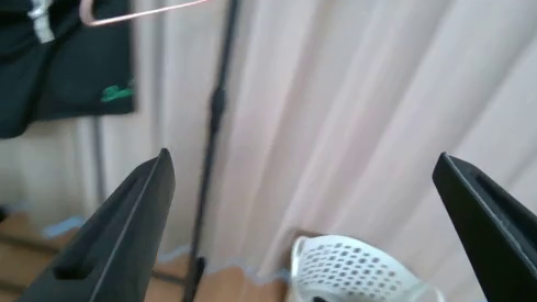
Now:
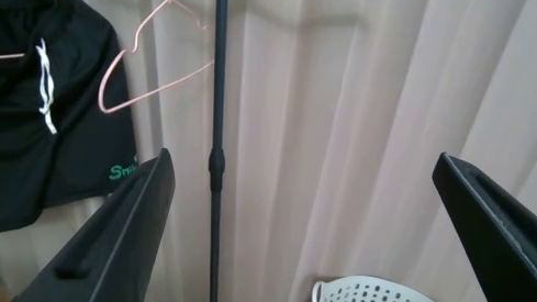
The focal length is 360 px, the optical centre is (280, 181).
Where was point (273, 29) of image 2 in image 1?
out of view
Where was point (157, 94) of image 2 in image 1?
[163, 16]
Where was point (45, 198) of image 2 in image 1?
[34, 111]
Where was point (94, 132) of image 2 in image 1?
[90, 46]
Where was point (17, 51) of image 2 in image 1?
out of view
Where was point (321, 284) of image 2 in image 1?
[303, 239]
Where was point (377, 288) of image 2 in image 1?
[356, 250]
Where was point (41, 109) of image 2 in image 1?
[29, 12]
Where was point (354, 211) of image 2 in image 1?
[349, 172]
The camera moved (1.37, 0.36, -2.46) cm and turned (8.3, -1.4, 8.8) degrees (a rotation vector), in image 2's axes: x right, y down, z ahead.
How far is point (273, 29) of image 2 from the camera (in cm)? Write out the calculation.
Match in image 1: out of view, so can't triangulate
Depth by eye ≈ 80.0 cm
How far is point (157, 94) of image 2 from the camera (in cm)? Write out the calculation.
Match in image 1: (163, 16)
Lens distortion: small
Corrected for the turn = (163, 16) rotated by (-8.3, 1.4, -8.8) degrees = (160, 94)
Parallax in x = 160 - 157 = 3 px, too small to triangulate
Depth by eye ≈ 84.5 cm
